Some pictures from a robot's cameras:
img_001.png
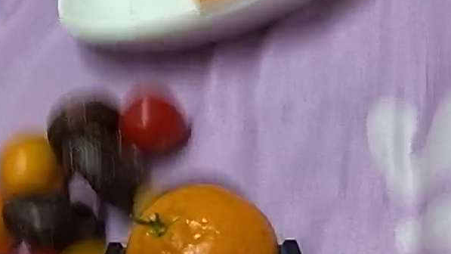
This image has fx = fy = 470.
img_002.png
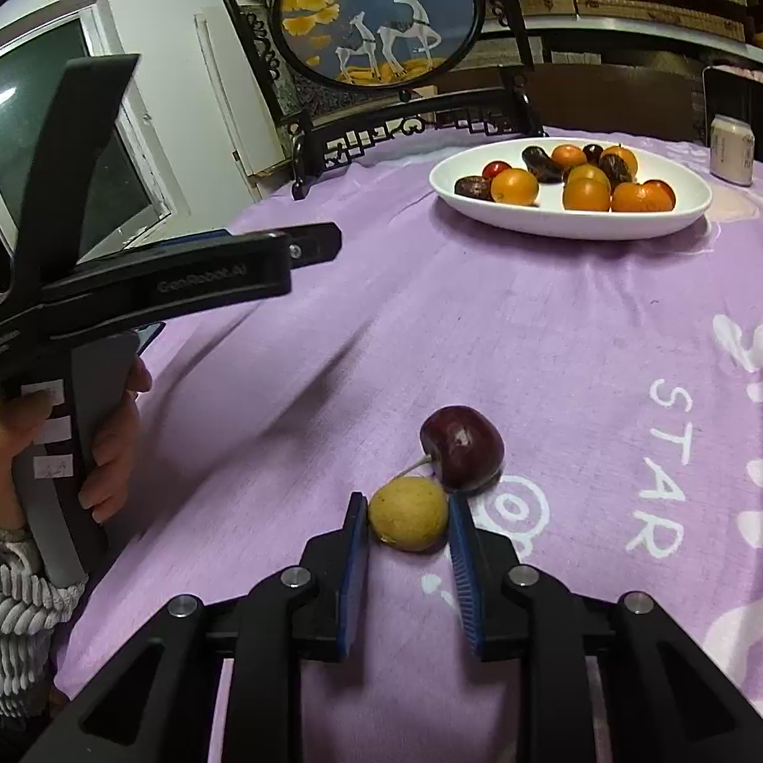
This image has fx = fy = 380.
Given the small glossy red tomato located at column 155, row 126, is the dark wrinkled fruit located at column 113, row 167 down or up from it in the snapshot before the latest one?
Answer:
Down
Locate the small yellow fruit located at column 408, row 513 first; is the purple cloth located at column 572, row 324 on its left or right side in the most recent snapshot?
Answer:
Right
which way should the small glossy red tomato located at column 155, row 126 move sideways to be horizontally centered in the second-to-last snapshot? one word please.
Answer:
Right
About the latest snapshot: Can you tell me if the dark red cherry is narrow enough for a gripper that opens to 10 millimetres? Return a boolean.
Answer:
False
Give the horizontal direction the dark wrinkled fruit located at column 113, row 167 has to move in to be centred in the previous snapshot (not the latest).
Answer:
Right
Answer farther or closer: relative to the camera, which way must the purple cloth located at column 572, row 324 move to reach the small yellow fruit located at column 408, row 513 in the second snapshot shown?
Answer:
Closer
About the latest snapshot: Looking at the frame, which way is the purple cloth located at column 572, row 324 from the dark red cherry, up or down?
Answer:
Up
